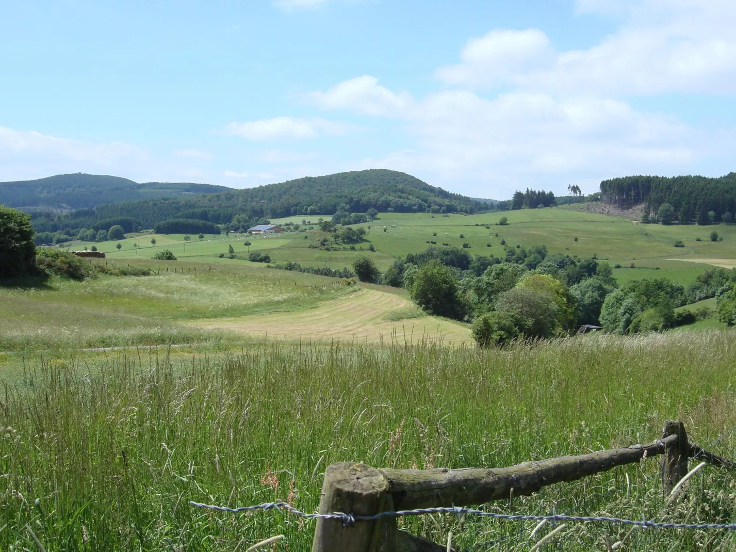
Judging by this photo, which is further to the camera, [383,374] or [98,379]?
[383,374]

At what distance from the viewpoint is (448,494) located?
7.84 feet

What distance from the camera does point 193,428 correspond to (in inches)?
163

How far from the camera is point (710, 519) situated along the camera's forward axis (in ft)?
12.4

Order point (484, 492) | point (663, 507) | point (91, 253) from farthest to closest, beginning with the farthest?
point (91, 253) → point (663, 507) → point (484, 492)

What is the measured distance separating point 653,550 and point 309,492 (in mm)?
2081

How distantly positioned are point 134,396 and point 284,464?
1540mm

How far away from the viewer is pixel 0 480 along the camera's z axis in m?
3.19

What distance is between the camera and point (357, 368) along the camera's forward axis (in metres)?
6.65

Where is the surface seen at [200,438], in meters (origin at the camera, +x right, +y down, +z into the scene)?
(-1.21, 1.17, 4.09)

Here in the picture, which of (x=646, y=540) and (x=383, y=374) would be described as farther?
(x=383, y=374)

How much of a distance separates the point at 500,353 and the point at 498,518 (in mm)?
5125

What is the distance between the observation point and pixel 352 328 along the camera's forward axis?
44.2 m

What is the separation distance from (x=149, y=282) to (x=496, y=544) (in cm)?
5814

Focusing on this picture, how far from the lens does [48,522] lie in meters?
2.87

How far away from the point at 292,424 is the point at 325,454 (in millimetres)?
591

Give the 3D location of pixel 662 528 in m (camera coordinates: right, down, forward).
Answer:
(1.79, 1.54, 3.41)

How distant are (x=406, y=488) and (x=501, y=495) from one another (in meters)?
0.68

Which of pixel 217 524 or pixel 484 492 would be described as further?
pixel 217 524

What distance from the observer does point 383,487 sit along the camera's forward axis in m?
2.02

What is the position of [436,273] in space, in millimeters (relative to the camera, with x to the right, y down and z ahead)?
(8042, -311, 65960)

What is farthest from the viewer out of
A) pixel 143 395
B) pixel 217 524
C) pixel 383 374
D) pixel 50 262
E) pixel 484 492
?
pixel 50 262

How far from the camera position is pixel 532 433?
4.99m
